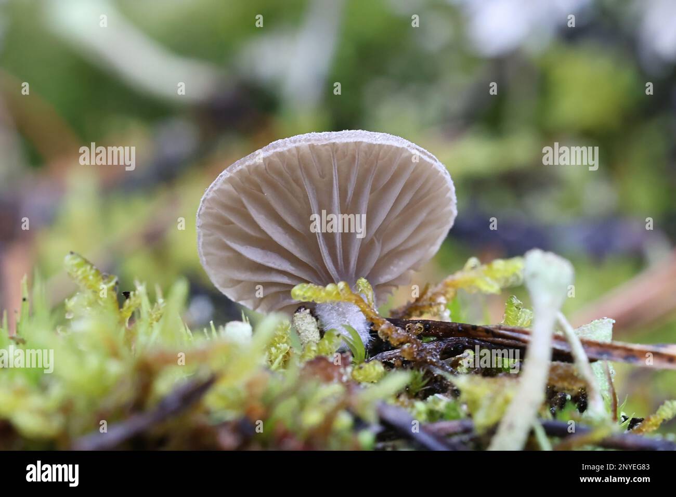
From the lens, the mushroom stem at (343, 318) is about 2 inches away.
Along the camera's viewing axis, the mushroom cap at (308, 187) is 2 inches out.
